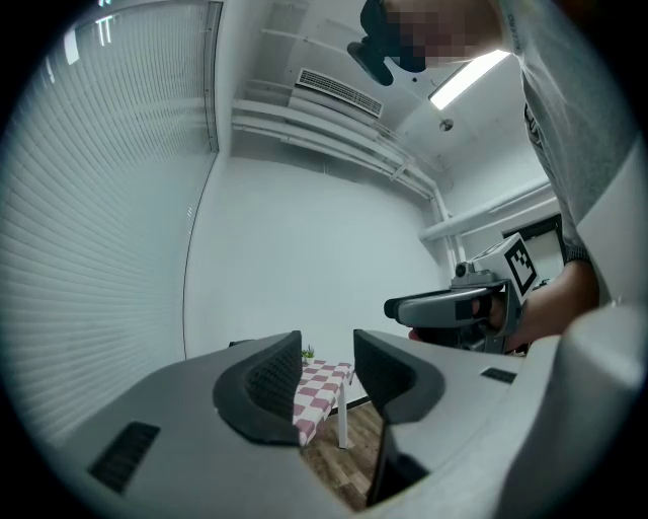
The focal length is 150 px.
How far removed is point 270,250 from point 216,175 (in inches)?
31.16

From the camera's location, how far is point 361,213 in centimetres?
175.9

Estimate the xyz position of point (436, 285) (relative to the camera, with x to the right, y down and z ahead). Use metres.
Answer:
(1.807, 0.464, 2.129)

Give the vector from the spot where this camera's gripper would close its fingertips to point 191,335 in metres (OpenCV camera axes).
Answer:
(-0.838, 0.435, 0.598)

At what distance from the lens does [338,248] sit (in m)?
1.51

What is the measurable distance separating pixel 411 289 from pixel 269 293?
171.5cm

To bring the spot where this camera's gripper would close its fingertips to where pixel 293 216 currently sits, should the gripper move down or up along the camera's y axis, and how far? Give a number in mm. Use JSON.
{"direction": "up", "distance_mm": 435}

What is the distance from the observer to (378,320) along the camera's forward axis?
1.50 m

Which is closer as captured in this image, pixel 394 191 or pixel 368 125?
pixel 368 125

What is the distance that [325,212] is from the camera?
155.1 centimetres

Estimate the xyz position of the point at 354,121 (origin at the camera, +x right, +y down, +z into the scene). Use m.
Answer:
(0.298, -1.363, 1.220)

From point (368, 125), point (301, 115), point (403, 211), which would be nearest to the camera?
point (301, 115)

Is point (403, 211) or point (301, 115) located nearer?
point (301, 115)

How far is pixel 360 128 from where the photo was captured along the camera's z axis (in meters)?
1.27

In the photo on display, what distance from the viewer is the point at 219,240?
1080 mm

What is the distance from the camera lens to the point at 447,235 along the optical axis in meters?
1.92

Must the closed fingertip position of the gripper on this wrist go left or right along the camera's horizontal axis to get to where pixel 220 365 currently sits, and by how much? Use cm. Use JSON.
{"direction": "left", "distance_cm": 5.7}

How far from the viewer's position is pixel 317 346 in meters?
1.21

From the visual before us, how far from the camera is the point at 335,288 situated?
4.594 feet

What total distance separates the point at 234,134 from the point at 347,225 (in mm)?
1570

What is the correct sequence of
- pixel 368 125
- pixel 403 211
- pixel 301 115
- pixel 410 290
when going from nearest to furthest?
pixel 301 115 → pixel 368 125 → pixel 410 290 → pixel 403 211

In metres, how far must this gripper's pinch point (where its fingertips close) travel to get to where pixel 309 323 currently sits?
1.24

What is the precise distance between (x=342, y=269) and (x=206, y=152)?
148.1 centimetres

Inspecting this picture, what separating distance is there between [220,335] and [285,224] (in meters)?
1.06

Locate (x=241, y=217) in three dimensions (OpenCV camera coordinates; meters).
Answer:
(-0.719, -0.339, 1.195)

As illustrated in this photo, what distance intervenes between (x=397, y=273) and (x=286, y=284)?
1333 mm

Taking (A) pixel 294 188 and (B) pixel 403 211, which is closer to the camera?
(A) pixel 294 188
